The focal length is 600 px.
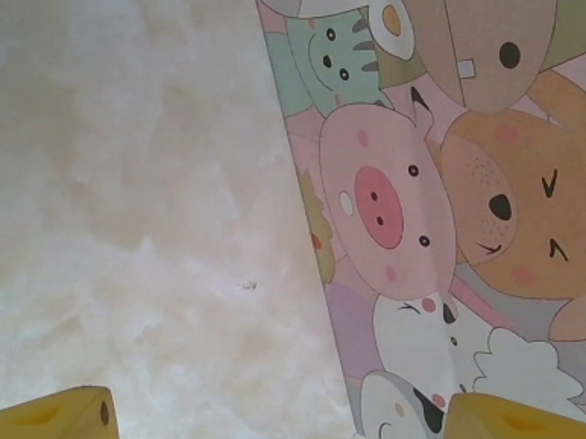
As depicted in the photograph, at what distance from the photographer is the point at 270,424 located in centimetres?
22.7

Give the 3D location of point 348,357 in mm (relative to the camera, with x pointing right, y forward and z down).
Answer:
(22, 245, 56)

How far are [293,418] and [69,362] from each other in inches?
3.83

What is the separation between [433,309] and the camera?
0.646ft

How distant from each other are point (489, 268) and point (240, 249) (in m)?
0.083

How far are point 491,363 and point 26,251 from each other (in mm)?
141

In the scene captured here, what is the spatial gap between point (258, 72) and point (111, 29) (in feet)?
0.180

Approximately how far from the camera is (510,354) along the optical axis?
0.179 meters

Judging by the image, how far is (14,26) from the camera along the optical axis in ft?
0.500

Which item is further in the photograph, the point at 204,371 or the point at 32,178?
the point at 204,371

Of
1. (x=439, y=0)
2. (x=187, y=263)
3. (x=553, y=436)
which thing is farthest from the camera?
(x=187, y=263)

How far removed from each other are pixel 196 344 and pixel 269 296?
0.033 m

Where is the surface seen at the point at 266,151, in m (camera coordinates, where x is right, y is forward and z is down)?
(-0.010, 0.213, -0.024)

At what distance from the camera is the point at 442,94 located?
0.530 feet

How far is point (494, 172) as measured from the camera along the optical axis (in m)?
0.158

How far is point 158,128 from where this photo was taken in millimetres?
184

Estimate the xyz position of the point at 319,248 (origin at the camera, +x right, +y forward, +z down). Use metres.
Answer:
(0.010, 0.231, 0.011)

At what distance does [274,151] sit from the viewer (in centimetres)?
21.5

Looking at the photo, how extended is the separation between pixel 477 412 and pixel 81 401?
55 millimetres

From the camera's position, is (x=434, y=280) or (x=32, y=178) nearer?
(x=32, y=178)

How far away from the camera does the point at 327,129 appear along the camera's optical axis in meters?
0.202

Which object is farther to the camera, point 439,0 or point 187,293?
point 187,293

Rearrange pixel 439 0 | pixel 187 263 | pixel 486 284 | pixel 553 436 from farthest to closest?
pixel 187 263 > pixel 486 284 > pixel 439 0 > pixel 553 436
